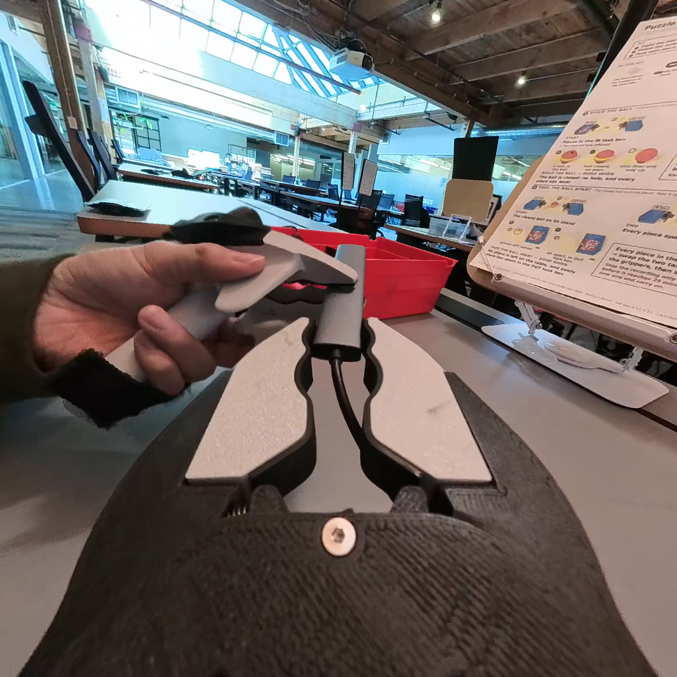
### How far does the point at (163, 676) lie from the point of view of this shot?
3.7 centimeters.

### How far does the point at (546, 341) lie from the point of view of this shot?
49.5 centimeters.

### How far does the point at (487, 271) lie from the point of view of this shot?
43.7 centimeters.

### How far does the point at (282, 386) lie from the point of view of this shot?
8.8 centimeters.

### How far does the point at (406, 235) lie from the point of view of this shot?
231.2 centimeters.

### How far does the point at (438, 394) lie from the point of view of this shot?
8.5 centimeters.

